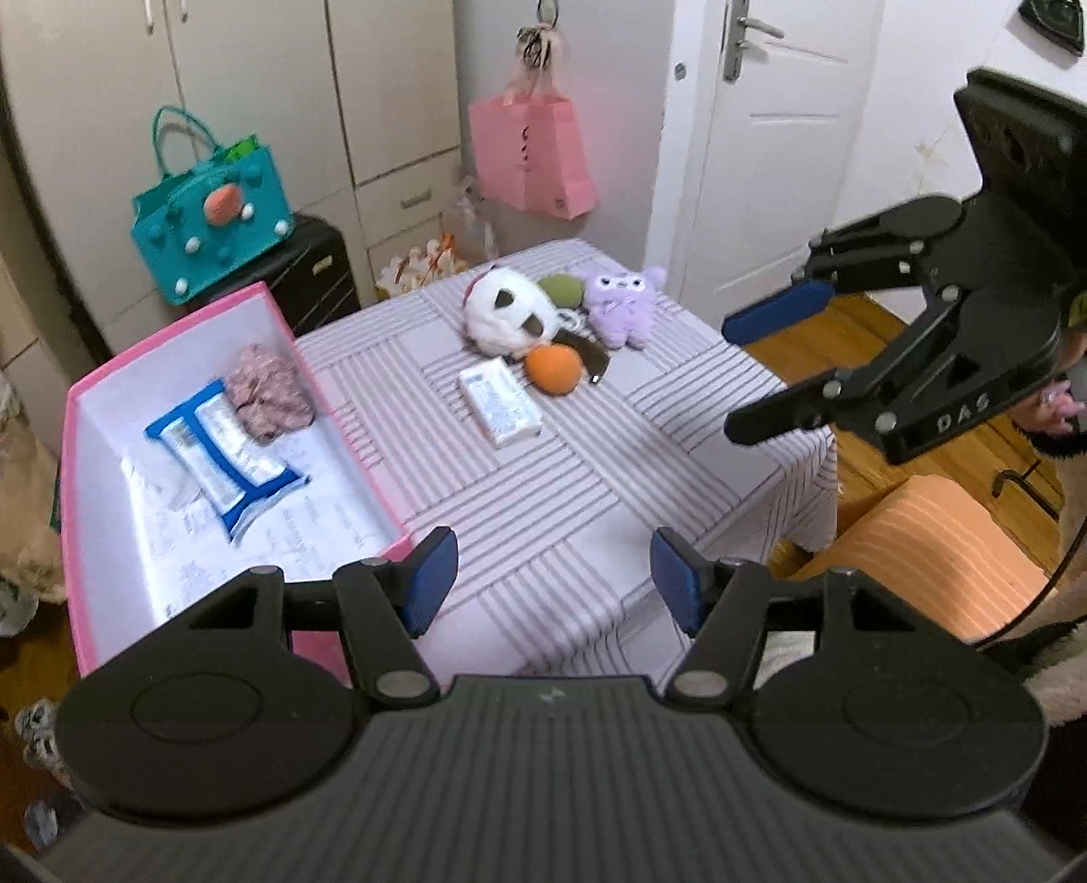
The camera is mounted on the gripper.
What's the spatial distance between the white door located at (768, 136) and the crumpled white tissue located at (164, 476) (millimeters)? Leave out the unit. 1301
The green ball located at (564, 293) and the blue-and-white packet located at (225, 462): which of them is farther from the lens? green ball
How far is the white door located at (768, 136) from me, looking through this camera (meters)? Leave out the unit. 1.000
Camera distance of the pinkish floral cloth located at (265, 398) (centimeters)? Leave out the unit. 35.9
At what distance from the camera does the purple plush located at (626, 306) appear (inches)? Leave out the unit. 18.4
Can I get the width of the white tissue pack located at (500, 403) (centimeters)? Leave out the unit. 4.6
